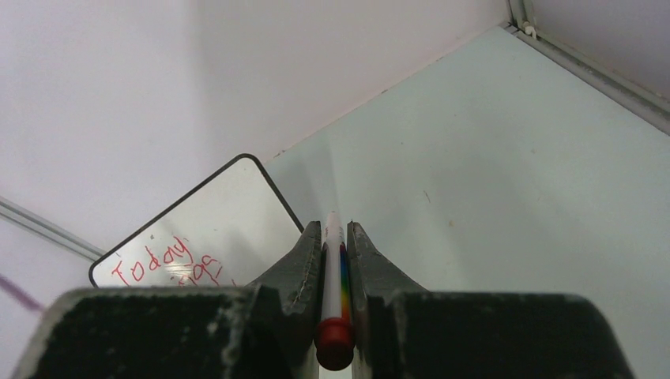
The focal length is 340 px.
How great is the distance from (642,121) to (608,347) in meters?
0.46

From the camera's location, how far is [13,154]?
2.367 ft

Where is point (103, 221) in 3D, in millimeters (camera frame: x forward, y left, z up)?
(871, 608, -78)

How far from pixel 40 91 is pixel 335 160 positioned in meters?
0.58

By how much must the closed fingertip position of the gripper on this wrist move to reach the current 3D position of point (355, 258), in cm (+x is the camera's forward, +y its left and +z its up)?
(-4.9, -0.6, -0.3)

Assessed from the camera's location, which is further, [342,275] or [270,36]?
[270,36]

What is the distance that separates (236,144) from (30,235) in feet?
1.95

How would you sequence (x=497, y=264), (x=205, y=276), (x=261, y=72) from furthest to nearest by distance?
(x=261, y=72)
(x=205, y=276)
(x=497, y=264)

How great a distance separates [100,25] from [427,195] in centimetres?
61.4

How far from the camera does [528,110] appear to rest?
45.9cm

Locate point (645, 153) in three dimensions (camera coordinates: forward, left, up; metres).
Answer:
(0.342, -0.313, 0.038)

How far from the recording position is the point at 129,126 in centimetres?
70.4

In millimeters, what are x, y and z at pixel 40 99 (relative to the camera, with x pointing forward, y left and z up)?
(649, 574, 178)

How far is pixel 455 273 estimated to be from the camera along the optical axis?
1.219ft

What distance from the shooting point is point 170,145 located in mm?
743

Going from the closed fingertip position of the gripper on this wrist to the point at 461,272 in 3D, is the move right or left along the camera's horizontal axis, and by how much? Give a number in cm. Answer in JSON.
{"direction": "right", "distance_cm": 13.5}

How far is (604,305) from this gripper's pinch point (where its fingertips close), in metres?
0.27

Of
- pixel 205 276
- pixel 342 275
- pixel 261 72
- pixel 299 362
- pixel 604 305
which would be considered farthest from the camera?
pixel 261 72

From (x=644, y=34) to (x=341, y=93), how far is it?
0.47 m

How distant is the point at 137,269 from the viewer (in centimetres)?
45.6

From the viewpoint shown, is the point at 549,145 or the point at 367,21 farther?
the point at 367,21

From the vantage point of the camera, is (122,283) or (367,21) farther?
(367,21)

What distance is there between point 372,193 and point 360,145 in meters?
0.13

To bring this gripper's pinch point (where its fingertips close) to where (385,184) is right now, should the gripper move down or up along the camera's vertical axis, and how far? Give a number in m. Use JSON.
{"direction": "up", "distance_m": 0.027}

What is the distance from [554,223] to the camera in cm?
34.7

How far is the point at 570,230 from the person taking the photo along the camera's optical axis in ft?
1.10

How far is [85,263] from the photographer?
92.8 centimetres
